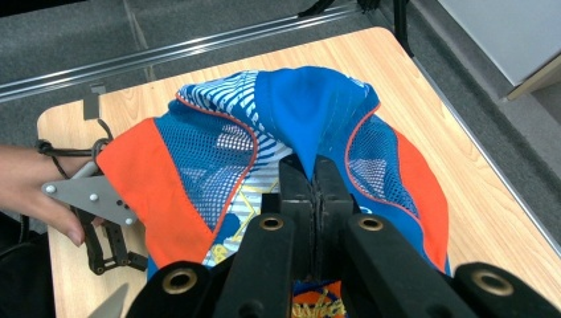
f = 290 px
Query: Where along the depth axis is pixel column 242, row 174, counting from the camera, in m?
Result: 0.132 m.
Query: Depth to pixel column 283, row 47, please. Give it in m.
Result: 1.327 m.
Query: Quick one: pixel column 387, row 248 nearer the lens than pixel column 136, row 45? True or false?
Result: True.
Query: How far is pixel column 136, row 45 away from pixel column 543, row 66, in m?
Result: 1.657 m.
